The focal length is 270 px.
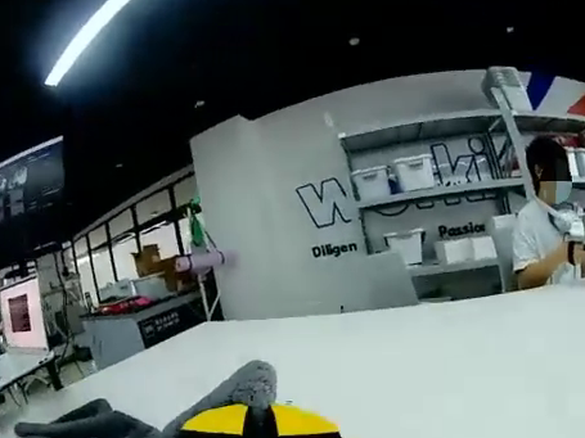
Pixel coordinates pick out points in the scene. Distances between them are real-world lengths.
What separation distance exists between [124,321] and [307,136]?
2563 millimetres

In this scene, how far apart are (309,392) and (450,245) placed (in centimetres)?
180.8

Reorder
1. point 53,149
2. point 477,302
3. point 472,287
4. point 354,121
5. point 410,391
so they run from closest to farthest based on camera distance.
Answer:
point 410,391
point 53,149
point 477,302
point 472,287
point 354,121

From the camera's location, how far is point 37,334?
0.464m

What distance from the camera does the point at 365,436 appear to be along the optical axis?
29.3 cm

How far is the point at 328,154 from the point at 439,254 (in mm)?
1427

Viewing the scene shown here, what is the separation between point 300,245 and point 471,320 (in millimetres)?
2206

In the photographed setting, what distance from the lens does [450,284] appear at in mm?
2176

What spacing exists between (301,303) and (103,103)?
292.3 cm

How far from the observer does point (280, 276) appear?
2777 millimetres

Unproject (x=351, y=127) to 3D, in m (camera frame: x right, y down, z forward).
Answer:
(0.613, -0.953, 2.650)

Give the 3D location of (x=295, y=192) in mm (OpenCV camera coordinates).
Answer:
(29, -281, 2814)

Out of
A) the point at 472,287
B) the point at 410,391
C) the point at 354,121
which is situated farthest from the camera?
the point at 354,121

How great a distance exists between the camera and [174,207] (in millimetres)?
3987

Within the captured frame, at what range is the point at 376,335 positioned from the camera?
2.249 ft

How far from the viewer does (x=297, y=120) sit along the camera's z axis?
2.845 m

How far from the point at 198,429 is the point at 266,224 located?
8.895 feet

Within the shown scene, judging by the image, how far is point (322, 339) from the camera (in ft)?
2.424

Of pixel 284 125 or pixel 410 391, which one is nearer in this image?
pixel 410 391

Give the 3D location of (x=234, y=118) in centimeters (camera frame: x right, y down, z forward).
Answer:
(-60.9, -115.1, 287.2)

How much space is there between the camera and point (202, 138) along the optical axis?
9.823ft

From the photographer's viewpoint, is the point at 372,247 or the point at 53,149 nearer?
the point at 53,149

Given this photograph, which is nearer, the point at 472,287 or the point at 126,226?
the point at 472,287
